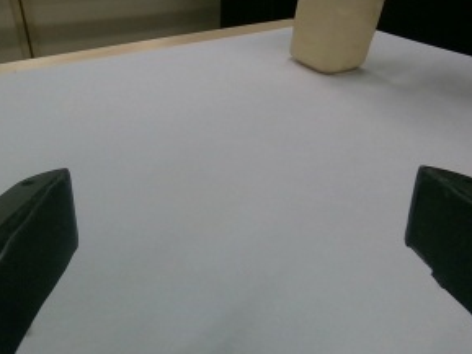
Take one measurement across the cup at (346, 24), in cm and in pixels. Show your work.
Real span ≈ 9.7 cm
Edges: (296, 14), (375, 30)
Apparent span = sqrt((375 - 296)^2 + (30 - 14)^2) = 81 px
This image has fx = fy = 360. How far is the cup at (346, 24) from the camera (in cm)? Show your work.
Distance from the camera = focal length * real span / apparent span = 360 * 9.7 / 81 = 43.1 cm
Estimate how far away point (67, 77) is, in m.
0.388
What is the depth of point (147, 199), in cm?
23.5
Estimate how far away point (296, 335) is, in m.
0.165
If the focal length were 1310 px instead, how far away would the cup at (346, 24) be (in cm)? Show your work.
Distance from the camera = focal length * real span / apparent span = 1310 * 9.7 / 81 = 156.9 cm
